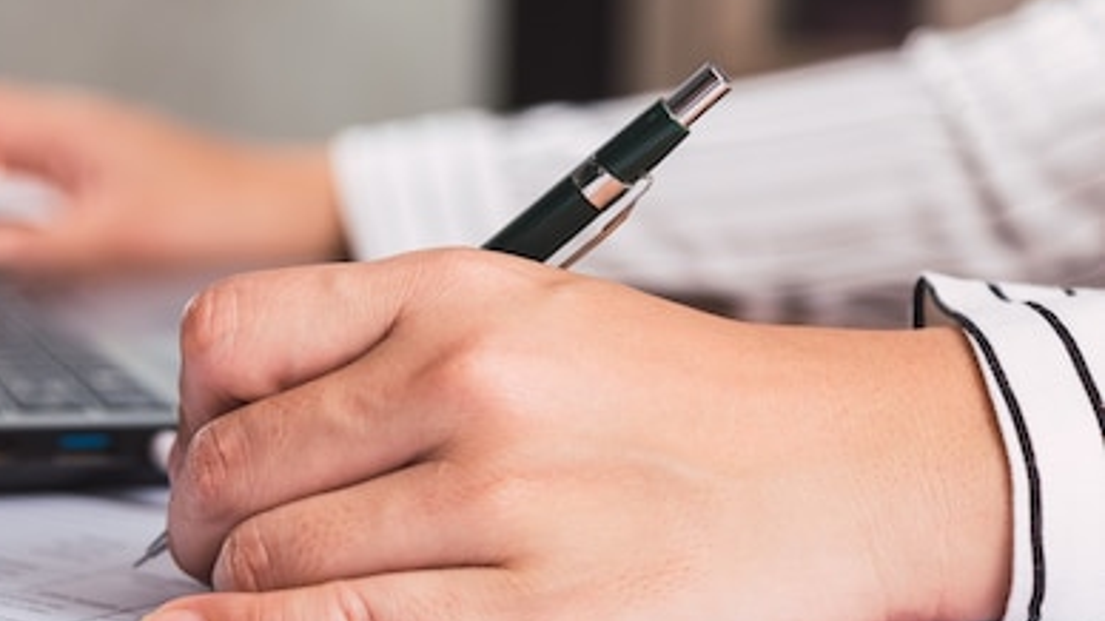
How broad is the ballpoint pen located at column 590, row 189? Answer: 0.4 inches or so.
